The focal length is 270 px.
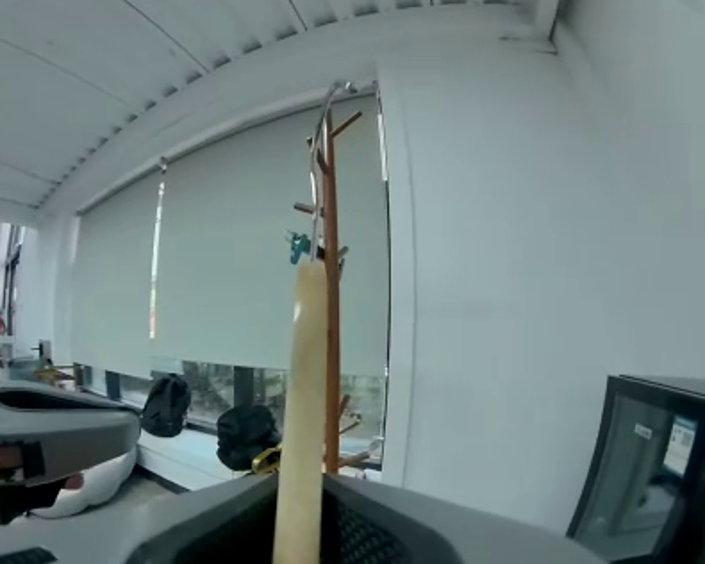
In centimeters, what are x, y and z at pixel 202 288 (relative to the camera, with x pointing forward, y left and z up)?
(156.7, 95.7, -0.9)

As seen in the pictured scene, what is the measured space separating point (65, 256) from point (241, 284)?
8.991 feet

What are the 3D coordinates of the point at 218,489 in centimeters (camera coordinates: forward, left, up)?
(6.7, 4.5, -7.1)

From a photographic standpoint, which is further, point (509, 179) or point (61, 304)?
point (61, 304)

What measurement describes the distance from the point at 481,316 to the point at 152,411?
205.1 cm

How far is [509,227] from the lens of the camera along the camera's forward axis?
3.459 ft

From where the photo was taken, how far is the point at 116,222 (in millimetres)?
1975

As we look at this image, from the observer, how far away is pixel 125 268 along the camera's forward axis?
1.83 m

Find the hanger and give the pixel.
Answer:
(300, 486)

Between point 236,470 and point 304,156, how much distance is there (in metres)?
1.79

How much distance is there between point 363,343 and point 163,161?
214.5cm

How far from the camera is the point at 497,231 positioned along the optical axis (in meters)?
1.06

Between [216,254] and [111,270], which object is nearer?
[216,254]

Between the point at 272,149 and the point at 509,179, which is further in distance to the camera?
the point at 272,149

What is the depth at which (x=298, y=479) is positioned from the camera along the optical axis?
7.2 centimetres

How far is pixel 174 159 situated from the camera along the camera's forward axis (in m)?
1.85

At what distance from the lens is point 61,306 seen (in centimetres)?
198.1

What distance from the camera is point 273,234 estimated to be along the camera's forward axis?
4.919 ft
